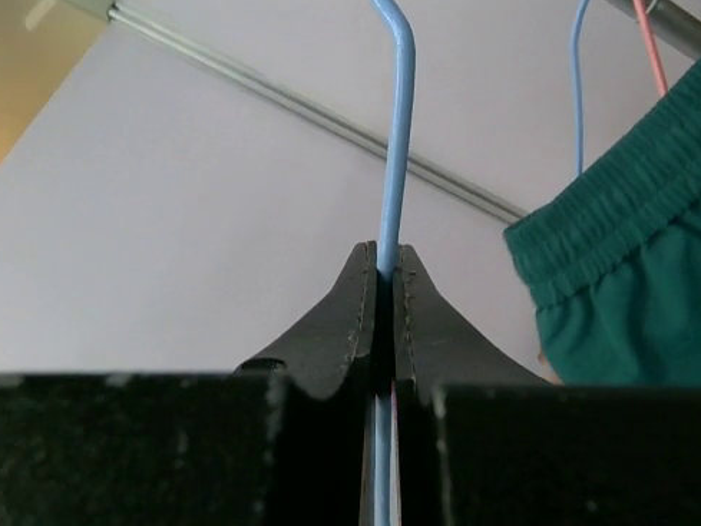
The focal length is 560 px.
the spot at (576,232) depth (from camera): 10 inches
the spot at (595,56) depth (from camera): 23 inches
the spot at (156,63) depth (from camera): 34 inches
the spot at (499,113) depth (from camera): 28 inches
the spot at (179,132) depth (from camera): 35 inches
